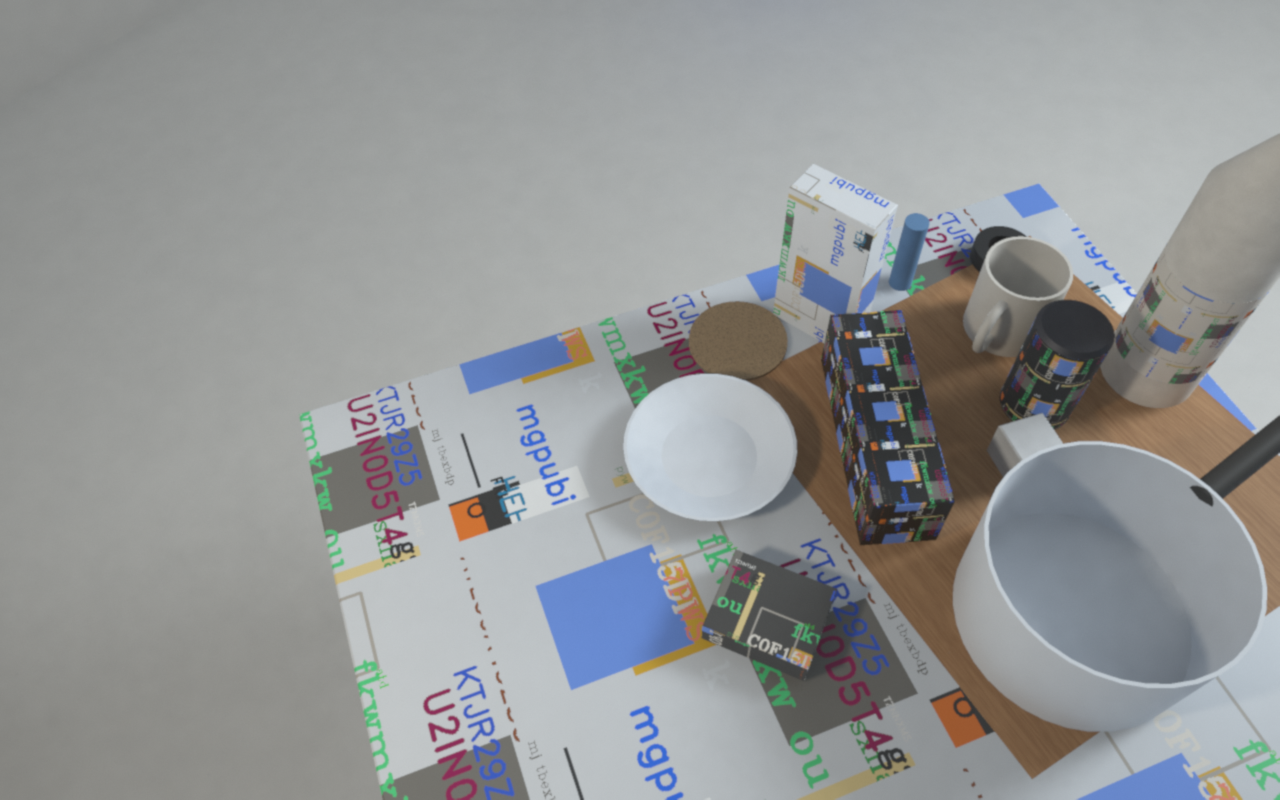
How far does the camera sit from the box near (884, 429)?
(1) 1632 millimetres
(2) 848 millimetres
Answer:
(2) 848 millimetres
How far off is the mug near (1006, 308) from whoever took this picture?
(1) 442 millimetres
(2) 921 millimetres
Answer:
(2) 921 millimetres
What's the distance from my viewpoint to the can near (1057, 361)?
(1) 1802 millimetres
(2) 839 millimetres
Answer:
(2) 839 millimetres
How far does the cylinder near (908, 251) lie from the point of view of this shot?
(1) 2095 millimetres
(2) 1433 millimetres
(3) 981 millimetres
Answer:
(3) 981 millimetres
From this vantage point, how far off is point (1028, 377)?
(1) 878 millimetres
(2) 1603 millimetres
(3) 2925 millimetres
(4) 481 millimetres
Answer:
(1) 878 millimetres
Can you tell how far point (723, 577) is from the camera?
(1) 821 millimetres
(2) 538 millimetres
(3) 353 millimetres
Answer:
(1) 821 millimetres
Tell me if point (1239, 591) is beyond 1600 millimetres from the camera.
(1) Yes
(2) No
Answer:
(2) No
